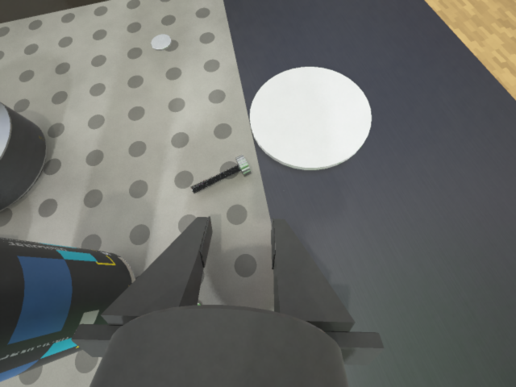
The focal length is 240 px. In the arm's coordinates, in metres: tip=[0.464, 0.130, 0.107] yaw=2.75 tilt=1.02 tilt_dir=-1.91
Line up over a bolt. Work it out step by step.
Bolt: pixel (208, 182)
Spot straight below the gripper: (244, 229)
Error right in the image ~ -0.025 m
Error up in the image ~ 0.029 m
Image right, in the arm's axes = (cos(yaw), sin(yaw)) = (cos(2.75), sin(2.75)) = (-0.924, 0.382)
Image up, in the arm's axes = (-sin(yaw), cos(yaw)) = (-0.382, -0.924)
Move = error right * image right + error up * image up = -0.025 * (-0.924, 0.382) + 0.029 * (-0.382, -0.924) = (0.012, -0.036) m
Goal = tip + move = (0.464, 0.130) + (0.012, -0.036) = (0.476, 0.094) m
Distance to move = sqrt(0.012**2 + (-0.036)**2) = 0.038 m
Lined up to begin with (within 0.02 m)? 0.038 >= 0.02, so no
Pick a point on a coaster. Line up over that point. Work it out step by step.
Coaster: pixel (310, 118)
Spot straight below the gripper: (244, 229)
Error right in the image ~ 0.045 m
Error up in the image ~ 0.082 m
Image right, in the arm's axes = (cos(yaw), sin(yaw)) = (cos(2.75), sin(2.75)) = (-0.924, 0.382)
Image up, in the arm's axes = (-sin(yaw), cos(yaw)) = (-0.382, -0.924)
Move = error right * image right + error up * image up = 0.045 * (-0.924, 0.382) + 0.082 * (-0.382, -0.924) = (-0.073, -0.059) m
Goal = tip + move = (0.464, 0.130) + (-0.073, -0.059) = (0.391, 0.071) m
Distance to move = sqrt((-0.073)**2 + (-0.059)**2) = 0.094 m
Lined up to begin with (within 0.02 m)? 0.094 >= 0.02, so no
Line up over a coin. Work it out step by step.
Coin: pixel (161, 42)
Spot straight below the gripper: (244, 229)
Error right in the image ~ -0.083 m
Error up in the image ~ 0.167 m
Image right, in the arm's axes = (cos(yaw), sin(yaw)) = (cos(2.75), sin(2.75)) = (-0.924, 0.382)
Image up, in the arm's axes = (-sin(yaw), cos(yaw)) = (-0.382, -0.924)
Move = error right * image right + error up * image up = -0.083 * (-0.924, 0.382) + 0.167 * (-0.382, -0.924) = (0.013, -0.186) m
Goal = tip + move = (0.464, 0.130) + (0.013, -0.186) = (0.477, -0.056) m
Distance to move = sqrt(0.013**2 + (-0.186)**2) = 0.186 m
Lined up to begin with (within 0.02 m)? 0.186 >= 0.02, so no
